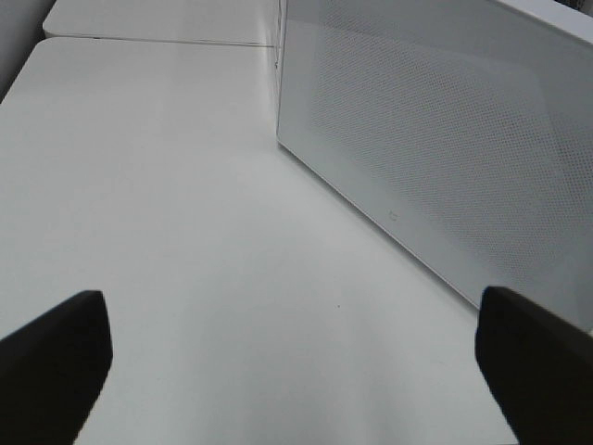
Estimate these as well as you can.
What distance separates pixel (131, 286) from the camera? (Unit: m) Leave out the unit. 0.416
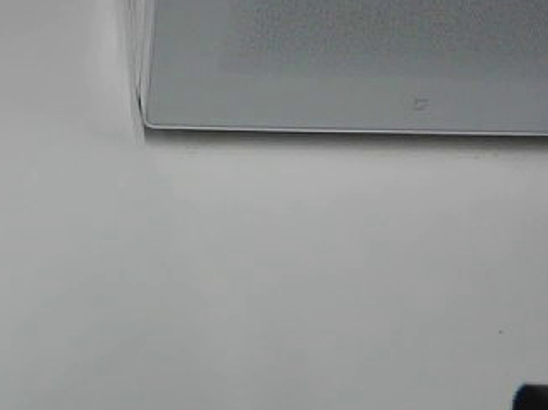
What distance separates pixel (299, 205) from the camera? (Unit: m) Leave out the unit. 0.519
